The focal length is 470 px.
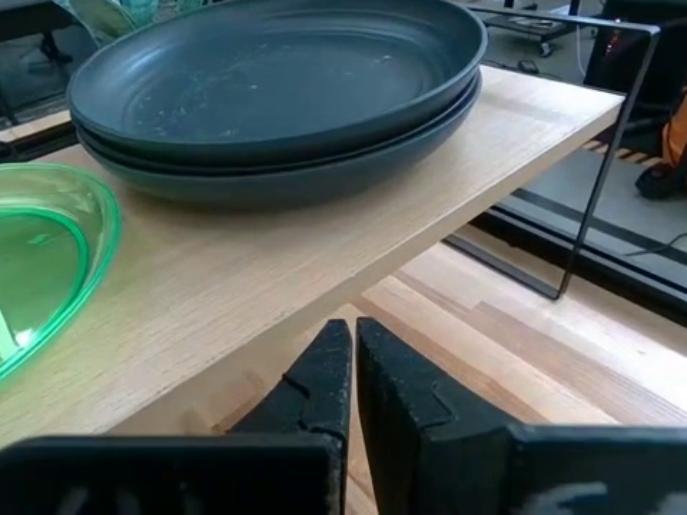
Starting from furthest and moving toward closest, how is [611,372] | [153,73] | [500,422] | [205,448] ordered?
[611,372], [153,73], [500,422], [205,448]

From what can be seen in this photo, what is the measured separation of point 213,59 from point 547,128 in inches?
7.50

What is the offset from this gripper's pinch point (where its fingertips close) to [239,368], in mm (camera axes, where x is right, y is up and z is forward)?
(-36, -17, 38)

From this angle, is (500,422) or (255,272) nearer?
(500,422)

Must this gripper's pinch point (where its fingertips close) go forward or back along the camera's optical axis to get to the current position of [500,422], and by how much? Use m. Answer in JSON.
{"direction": "back", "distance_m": 0.047}

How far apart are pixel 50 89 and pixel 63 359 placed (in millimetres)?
3637

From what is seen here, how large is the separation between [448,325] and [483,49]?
19.6 cm

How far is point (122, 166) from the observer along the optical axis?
0.173m

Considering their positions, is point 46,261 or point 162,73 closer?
point 46,261

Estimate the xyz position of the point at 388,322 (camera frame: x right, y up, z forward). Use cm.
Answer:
(3.2, -4.8, 34.4)

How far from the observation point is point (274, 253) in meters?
0.176

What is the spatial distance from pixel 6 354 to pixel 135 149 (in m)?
0.082

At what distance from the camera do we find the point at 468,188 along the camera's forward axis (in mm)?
204

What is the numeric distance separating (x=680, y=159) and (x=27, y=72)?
12.939 feet

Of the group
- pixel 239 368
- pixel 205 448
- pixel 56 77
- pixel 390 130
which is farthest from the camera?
pixel 56 77

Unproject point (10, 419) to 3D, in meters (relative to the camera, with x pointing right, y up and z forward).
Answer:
(-0.094, -0.046, 0.123)

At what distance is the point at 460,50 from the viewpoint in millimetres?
230

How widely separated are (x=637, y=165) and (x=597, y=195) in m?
2.128

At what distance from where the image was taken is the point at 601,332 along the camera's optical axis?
0.328 metres

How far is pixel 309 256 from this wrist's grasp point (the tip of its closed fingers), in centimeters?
6.9

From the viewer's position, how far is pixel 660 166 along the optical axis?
75.84 inches

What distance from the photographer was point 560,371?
0.306m

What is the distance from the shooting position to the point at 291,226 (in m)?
0.188

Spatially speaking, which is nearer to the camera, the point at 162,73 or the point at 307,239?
the point at 307,239

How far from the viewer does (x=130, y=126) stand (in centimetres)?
21.3

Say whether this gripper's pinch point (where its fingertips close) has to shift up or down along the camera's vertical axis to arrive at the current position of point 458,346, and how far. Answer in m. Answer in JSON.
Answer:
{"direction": "down", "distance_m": 0.042}

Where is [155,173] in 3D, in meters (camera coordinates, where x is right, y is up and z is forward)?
(-0.070, 0.031, 0.168)
